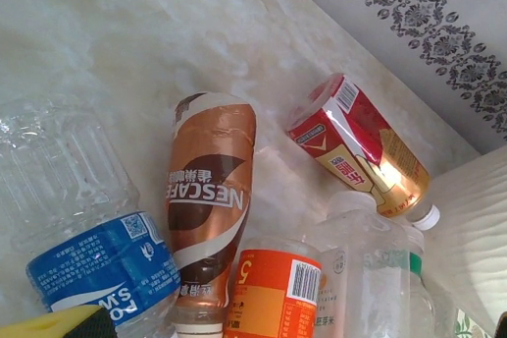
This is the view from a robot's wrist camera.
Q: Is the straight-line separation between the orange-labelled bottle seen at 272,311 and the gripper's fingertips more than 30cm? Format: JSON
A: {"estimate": false}
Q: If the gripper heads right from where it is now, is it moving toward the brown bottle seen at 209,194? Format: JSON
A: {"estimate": false}
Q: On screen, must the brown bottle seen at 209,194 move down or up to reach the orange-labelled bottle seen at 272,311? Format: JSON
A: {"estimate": "down"}
